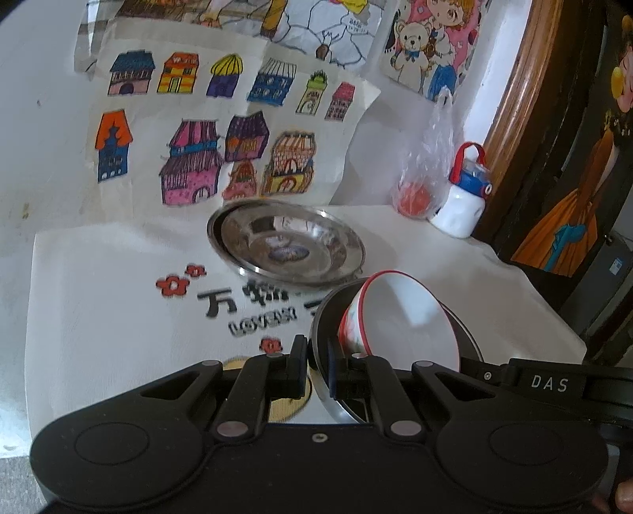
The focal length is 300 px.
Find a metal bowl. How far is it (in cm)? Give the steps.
Position in the image: (271, 241)
Opposite edges: (207, 228), (363, 260)
Size in pixels = sqrt((363 - 207)**2 + (260 - 228)**2) = 159 px
Real size ~ 16.4 cm
Distance from the camera = focal length * real size / size in pixels = 300 * 16.4 / 159 = 30.9 cm
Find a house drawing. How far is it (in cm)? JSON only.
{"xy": [190, 174], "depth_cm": 31.6}
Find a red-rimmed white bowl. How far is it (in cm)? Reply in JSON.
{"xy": [394, 320], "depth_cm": 18.9}
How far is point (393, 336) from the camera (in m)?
0.18
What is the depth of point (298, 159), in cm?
39.9
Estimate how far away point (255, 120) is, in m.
0.32
